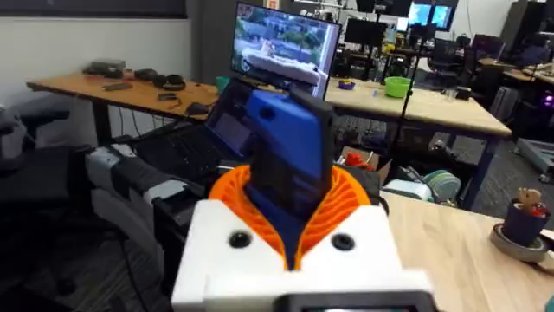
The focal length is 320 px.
Question: How far from the camera would you say the laptop at (x=230, y=130) is?
Answer: roughly 1.02 m

Question: Give an estimate of the distance between pixel (x=486, y=102) and the laptop at (x=230, y=130).
Answer: roughly 4.99 m

Question: Compared with pixel (x=14, y=114), is pixel (x=377, y=140) farther from the camera? (yes/no)
Answer: yes

Question: I need to know if pixel (x=59, y=63) is closer than 4 m to the camera. (yes/no)
Answer: yes

Question: Taking pixel (x=87, y=239) as the reference, how far behind it is pixel (x=486, y=102) in depth?
Answer: roughly 2.92 m

